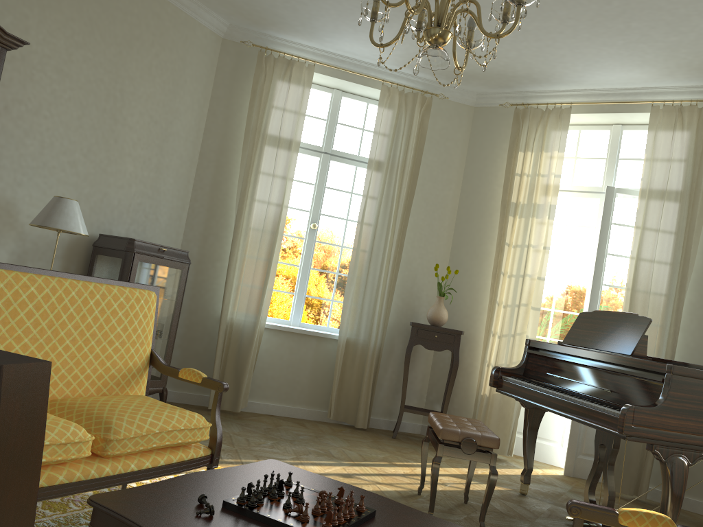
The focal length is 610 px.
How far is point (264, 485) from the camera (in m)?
1.963
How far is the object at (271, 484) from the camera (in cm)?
201.4
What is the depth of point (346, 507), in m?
1.875
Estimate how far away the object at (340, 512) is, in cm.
185.4
